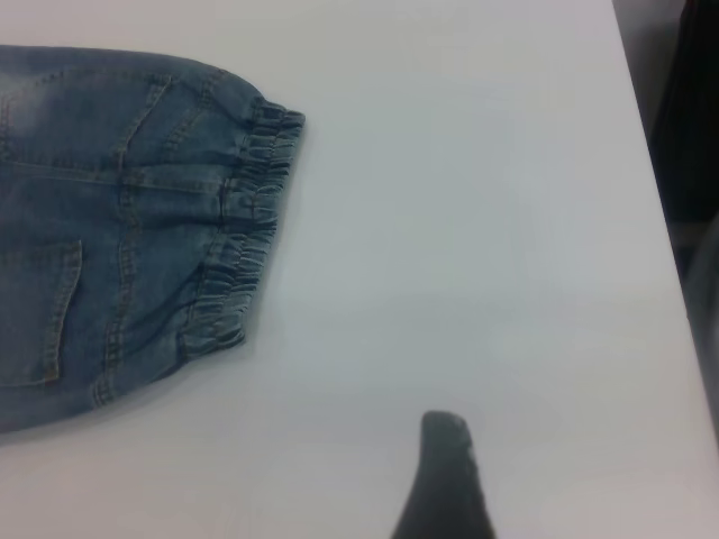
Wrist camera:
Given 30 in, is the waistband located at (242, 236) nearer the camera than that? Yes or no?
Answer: Yes.
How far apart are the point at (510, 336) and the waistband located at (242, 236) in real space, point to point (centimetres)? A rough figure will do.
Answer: About 20 cm.
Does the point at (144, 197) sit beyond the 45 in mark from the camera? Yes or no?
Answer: No.
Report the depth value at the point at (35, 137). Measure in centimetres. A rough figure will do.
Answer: About 56 cm.
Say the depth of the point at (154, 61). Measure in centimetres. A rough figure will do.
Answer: About 59 cm.
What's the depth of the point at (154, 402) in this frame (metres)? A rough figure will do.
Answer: About 0.43 m.
